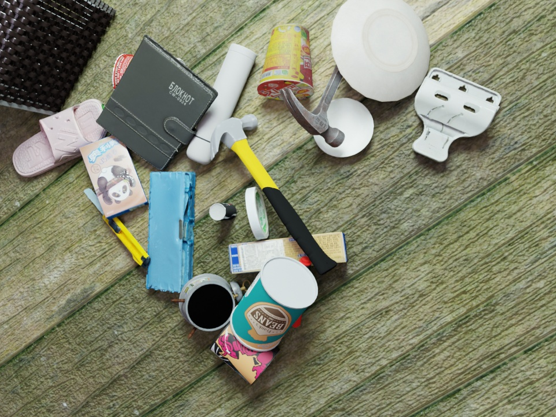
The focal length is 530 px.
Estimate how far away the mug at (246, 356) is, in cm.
96.5
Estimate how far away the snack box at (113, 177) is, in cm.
104.2
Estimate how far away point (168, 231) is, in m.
0.99
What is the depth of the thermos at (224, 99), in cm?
98.8
